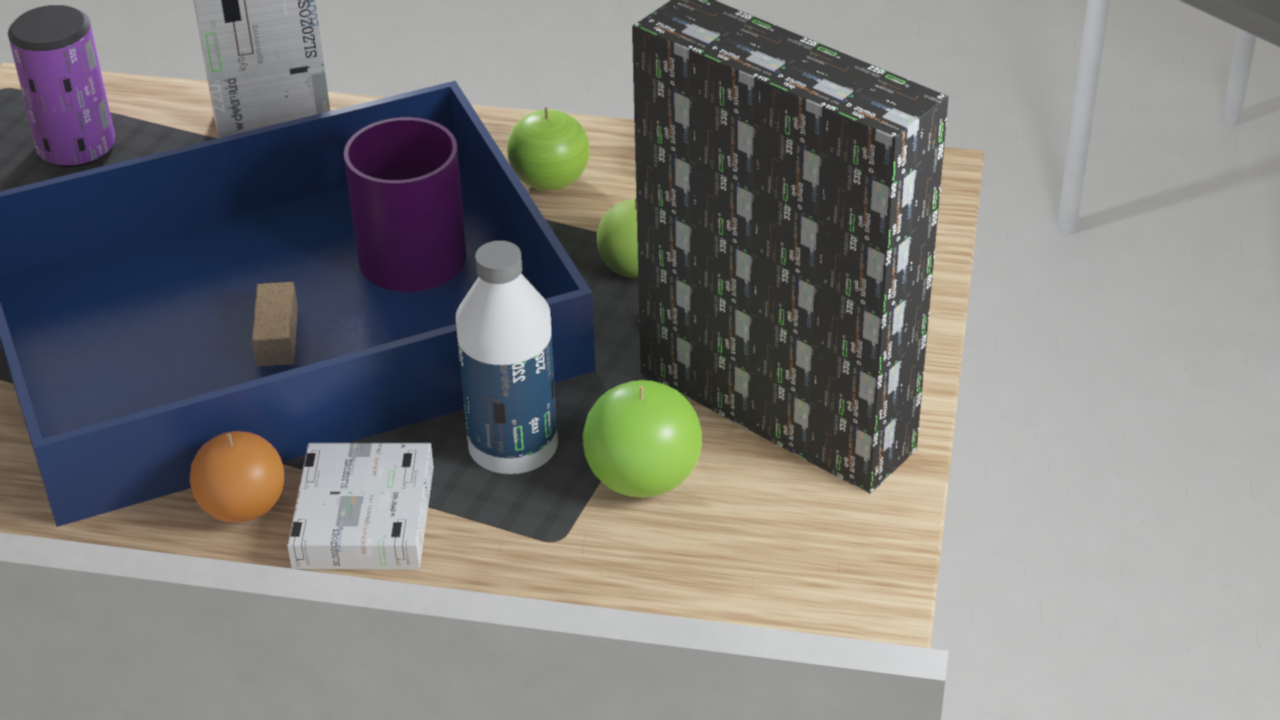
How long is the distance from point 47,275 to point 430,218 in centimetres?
31.5

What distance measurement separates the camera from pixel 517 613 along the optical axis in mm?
1113

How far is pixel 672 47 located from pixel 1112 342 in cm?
157.0

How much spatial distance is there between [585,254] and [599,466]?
28.6 centimetres

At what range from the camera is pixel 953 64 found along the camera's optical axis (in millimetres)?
3319

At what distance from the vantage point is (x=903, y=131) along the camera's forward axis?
4.244ft

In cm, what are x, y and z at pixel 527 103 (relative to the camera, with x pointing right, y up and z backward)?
(-17.1, 39.0, -326.1)

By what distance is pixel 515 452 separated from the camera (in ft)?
4.903

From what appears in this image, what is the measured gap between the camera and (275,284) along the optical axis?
5.334ft

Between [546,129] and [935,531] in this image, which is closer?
[935,531]

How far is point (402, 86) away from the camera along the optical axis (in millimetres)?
3303

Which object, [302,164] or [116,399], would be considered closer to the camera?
[116,399]

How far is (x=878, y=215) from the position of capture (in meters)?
1.333

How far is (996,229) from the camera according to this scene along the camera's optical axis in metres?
3.003

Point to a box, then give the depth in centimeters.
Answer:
(275, 324), 159.0 centimeters

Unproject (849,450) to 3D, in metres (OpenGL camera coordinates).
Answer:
(0.144, -0.062, -1.474)

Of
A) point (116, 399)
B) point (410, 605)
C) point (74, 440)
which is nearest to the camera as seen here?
point (410, 605)

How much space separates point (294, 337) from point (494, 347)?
0.793 ft

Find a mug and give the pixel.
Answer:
(410, 213)
